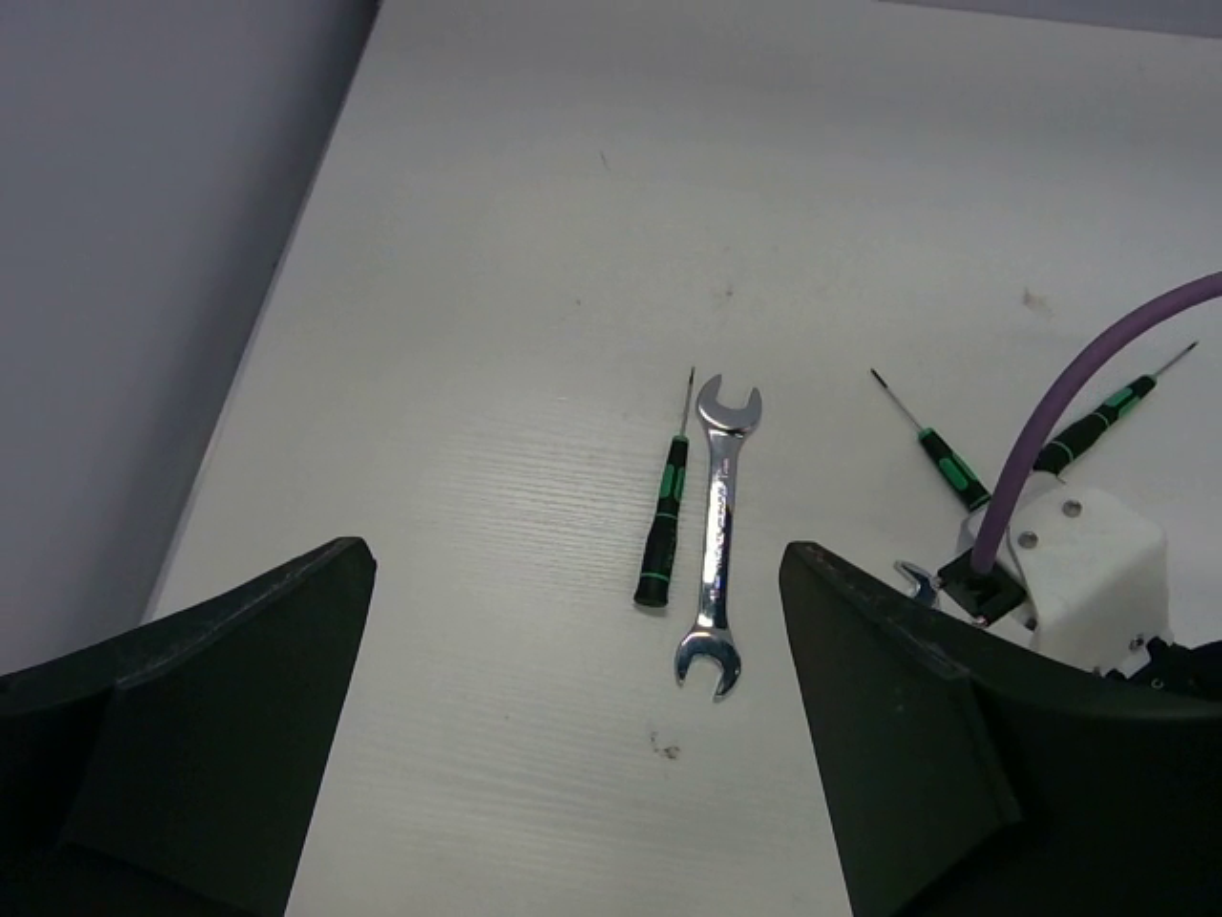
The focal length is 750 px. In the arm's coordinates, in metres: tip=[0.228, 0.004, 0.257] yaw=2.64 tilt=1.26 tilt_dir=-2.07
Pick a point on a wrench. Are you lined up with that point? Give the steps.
Wrench: pixel (728, 425)
Spot straight below the gripper: (594, 685)
Gap right in the image ≈ 0.075 m
Gap up in the image ≈ 0.145 m
Image right, in the arm's axes = (cos(yaw), sin(yaw)) = (cos(2.64), sin(2.64)) = (-0.877, 0.481)
Image up, in the arm's axes = (-sin(yaw), cos(yaw)) = (-0.481, -0.877)
Move = gap right * image right + gap up * image up = 0.075 * (-0.877, 0.481) + 0.145 * (-0.481, -0.877) = (-0.136, -0.091) m
New position = tip + move = (0.228, 0.004) + (-0.136, -0.091) = (0.092, -0.087) m
Length of the move = sqrt((-0.136)^2 + (-0.091)^2) = 0.164 m
Lined up (within 0.02 m)? 0.164 >= 0.02, so no
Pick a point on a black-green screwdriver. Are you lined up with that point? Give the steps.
Black-green screwdriver: pixel (957, 472)
Spot straight below the gripper: (594, 685)
Gap right in the image ≈ 0.200 m
Gap up in the image ≈ 0.114 m
Image right, in the arm's axes = (cos(yaw), sin(yaw)) = (cos(2.64), sin(2.64)) = (-0.877, 0.481)
Image up, in the arm's axes = (-sin(yaw), cos(yaw)) = (-0.481, -0.877)
Move = gap right * image right + gap up * image up = 0.200 * (-0.877, 0.481) + 0.114 * (-0.481, -0.877) = (-0.230, -0.004) m
New position = tip + move = (0.228, 0.004) + (-0.230, -0.004) = (-0.002, 0.000) m
Length of the move = sqrt((-0.230)^2 + (-0.004)^2) = 0.230 m
Lined up (within 0.02 m)? 0.230 >= 0.02, so no
